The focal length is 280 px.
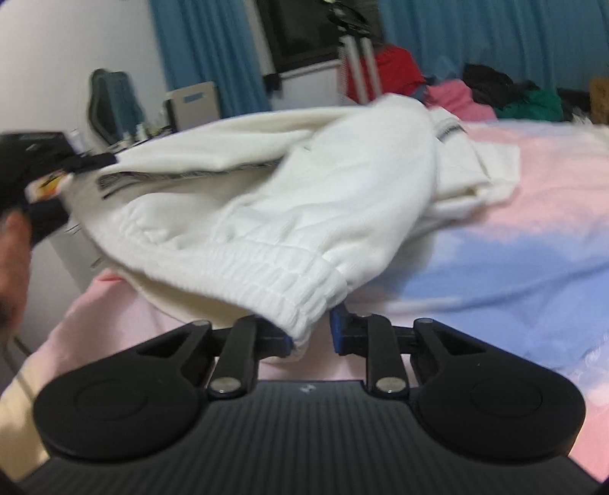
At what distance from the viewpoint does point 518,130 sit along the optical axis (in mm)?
447

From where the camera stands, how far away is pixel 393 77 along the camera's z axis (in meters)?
1.12

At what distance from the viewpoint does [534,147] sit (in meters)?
0.38

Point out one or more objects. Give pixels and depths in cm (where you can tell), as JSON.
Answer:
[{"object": "white garment", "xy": [274, 190]}, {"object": "bed", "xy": [514, 267], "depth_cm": 19.1}]

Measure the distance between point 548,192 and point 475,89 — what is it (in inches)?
47.66

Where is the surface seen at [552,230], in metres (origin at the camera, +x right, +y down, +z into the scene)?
(0.250, -0.011, 0.214)

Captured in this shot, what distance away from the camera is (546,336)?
0.430ft

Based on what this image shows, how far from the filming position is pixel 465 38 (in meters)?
1.11

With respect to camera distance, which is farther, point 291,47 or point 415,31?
point 291,47

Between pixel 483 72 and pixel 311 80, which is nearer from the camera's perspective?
pixel 483 72

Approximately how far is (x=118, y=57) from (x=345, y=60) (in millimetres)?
1535

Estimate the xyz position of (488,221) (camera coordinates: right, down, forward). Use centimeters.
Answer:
(18.2, -2.1, 24.9)

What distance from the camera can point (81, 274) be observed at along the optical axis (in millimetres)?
1072

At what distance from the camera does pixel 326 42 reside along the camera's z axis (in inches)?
59.20

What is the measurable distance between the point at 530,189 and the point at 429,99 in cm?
115.7

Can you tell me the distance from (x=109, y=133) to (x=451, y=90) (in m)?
1.99

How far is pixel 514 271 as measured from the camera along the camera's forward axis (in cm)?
18.7

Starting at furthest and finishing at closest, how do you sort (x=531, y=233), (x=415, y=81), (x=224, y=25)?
(x=224, y=25) → (x=415, y=81) → (x=531, y=233)
